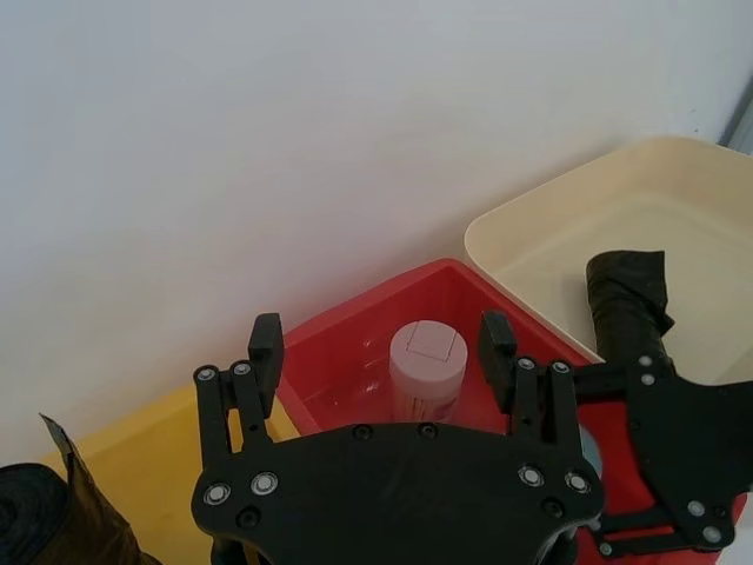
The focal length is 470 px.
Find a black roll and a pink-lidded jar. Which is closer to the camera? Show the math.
Black roll: pixel (628, 299), depth ≈ 38.5 cm
Pink-lidded jar: pixel (427, 350), depth ≈ 30.0 cm
Comparison: 30.0 < 38.5
Closer to the camera: pink-lidded jar
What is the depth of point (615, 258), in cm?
42.0
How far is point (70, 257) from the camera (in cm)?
25.9
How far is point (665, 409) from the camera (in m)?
0.19
